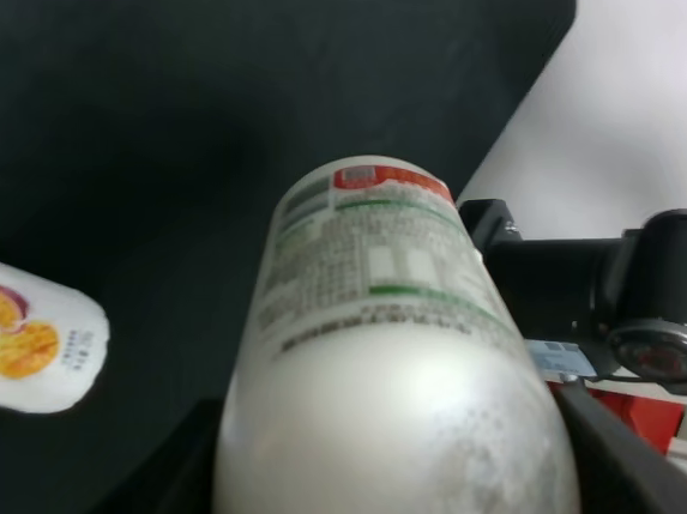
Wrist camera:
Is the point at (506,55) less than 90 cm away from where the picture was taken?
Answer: yes
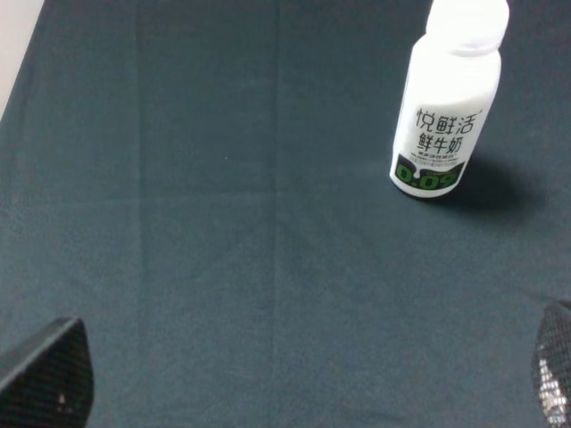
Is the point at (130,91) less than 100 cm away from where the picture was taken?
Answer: yes
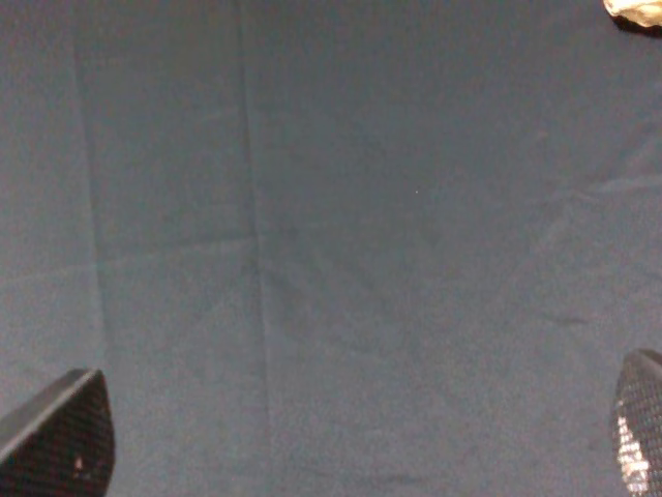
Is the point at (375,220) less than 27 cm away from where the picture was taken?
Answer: no
